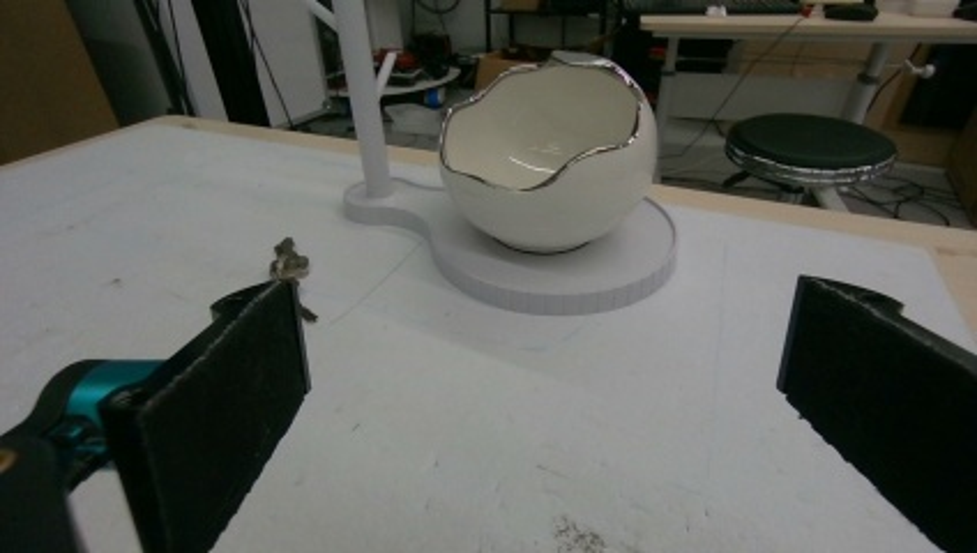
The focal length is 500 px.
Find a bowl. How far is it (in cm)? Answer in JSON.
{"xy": [547, 146], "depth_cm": 35.8}
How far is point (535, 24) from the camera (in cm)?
249.6
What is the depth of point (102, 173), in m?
0.485
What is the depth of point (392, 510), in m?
0.193
